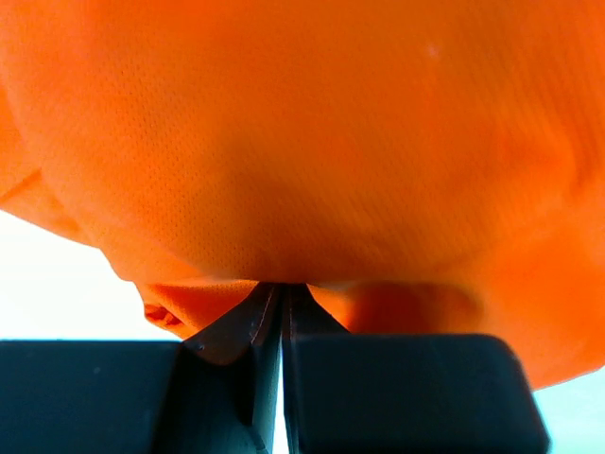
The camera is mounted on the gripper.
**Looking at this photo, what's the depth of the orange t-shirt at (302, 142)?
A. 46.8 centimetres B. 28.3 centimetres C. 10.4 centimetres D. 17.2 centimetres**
C. 10.4 centimetres

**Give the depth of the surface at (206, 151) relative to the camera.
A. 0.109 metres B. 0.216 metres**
A. 0.109 metres

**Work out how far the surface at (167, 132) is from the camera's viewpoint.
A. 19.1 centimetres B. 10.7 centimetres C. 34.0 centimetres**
B. 10.7 centimetres

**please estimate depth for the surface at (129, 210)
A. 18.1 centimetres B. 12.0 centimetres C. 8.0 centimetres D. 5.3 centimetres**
B. 12.0 centimetres

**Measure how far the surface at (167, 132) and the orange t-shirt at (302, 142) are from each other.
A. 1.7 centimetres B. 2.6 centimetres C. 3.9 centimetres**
C. 3.9 centimetres

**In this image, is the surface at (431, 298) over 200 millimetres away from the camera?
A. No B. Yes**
A. No

